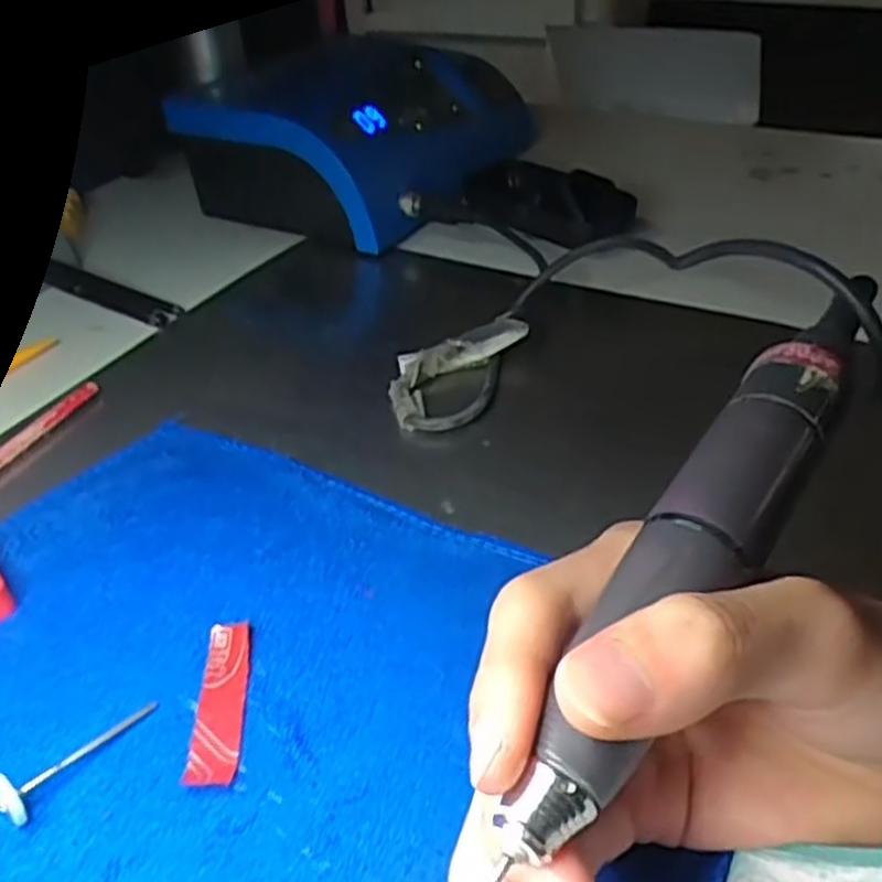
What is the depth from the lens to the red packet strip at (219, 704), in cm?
25.1
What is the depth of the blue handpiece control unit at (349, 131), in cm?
55.9
